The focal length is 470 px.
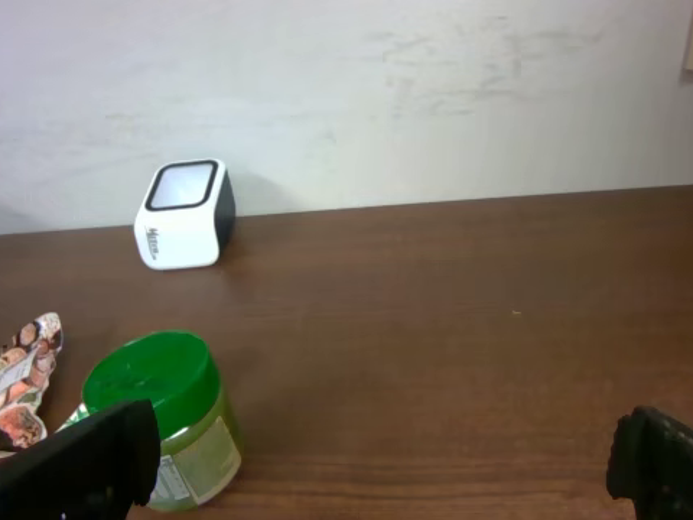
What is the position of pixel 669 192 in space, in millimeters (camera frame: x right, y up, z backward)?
(411, 85, -565)

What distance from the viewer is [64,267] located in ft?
1.935

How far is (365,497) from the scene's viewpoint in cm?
26.8

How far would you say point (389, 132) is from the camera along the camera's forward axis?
1.926ft

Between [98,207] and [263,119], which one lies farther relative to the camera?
[98,207]

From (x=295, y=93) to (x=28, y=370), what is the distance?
39.5 centimetres

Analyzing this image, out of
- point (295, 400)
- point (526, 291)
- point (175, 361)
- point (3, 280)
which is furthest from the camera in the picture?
point (3, 280)

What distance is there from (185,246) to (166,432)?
31.6cm

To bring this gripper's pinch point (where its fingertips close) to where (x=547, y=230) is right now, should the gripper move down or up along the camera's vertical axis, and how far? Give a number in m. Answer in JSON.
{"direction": "up", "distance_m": 0.068}

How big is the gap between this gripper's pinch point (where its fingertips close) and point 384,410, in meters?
0.239

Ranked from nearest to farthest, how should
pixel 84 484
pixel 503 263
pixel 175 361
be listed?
pixel 84 484, pixel 175 361, pixel 503 263

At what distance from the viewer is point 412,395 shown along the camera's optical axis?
0.332 meters

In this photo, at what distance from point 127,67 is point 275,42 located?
0.603 ft

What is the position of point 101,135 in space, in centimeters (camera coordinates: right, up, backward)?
(-31.4, 16.1, -62.4)

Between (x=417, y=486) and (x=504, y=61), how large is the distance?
18.61 inches

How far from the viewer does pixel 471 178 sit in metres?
0.607

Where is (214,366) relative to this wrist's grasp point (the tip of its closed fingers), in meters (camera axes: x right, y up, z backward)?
(-0.081, -0.026, -0.176)

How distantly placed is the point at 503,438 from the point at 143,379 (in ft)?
0.704

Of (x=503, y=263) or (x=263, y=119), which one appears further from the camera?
(x=263, y=119)

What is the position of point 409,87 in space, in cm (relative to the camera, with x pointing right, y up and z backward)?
(7.6, 20.8, -55.8)

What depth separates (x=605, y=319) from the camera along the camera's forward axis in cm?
37.3

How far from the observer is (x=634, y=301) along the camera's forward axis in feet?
1.276

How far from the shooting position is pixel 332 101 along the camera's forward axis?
576mm

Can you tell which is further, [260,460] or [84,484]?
[260,460]

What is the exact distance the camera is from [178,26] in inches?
21.65

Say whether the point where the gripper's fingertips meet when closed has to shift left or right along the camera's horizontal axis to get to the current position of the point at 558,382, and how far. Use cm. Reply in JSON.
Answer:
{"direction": "right", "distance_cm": 14.4}

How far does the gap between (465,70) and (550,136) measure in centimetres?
13.8
